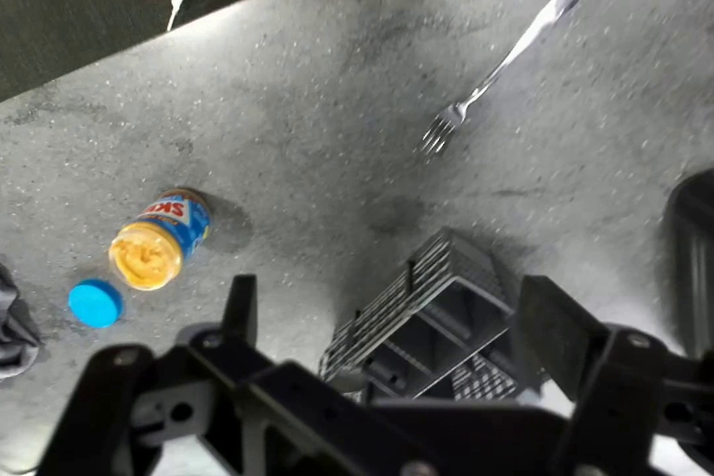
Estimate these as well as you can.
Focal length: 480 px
Query: Would turning the camera to the left make the lid drift toward the edge of the frame?
Options: no | yes
Result: no
Query: If y increases upward from the bottom of the image, is the y of the jar minus the y of the lid negative or positive?
Options: positive | negative
Result: positive
